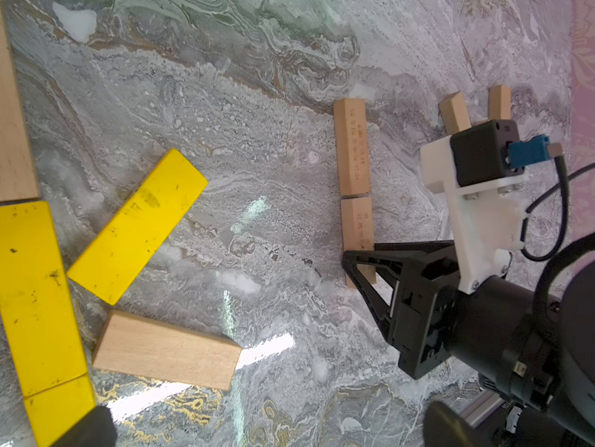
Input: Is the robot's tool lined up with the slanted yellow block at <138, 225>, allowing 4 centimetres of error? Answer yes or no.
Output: No.
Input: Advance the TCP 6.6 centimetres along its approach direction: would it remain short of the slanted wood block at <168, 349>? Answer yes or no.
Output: Yes.
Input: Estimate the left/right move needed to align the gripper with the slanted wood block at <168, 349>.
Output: Left by 6.2 centimetres.
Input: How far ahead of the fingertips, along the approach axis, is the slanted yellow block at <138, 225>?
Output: 10.6 centimetres.
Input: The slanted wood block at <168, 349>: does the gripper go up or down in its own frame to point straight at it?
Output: Down.
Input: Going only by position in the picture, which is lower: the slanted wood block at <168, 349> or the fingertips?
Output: The fingertips.
